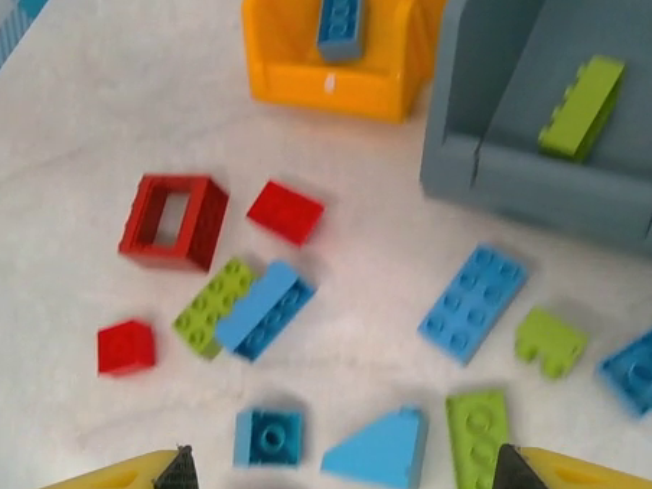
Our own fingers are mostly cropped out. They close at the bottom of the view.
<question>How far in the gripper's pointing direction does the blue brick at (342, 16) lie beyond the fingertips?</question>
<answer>38.9cm ahead.</answer>
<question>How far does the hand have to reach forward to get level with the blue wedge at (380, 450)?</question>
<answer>Roughly 15.3cm.</answer>
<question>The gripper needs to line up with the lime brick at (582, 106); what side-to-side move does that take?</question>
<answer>Maybe 13.9cm right.</answer>
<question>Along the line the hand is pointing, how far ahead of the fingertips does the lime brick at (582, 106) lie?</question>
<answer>Roughly 26.3cm.</answer>
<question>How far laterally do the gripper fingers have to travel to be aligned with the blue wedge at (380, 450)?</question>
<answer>Something like 2.1cm right.</answer>
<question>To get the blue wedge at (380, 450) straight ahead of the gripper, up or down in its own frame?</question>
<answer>It's down.</answer>
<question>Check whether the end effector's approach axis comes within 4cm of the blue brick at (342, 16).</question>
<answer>No.</answer>
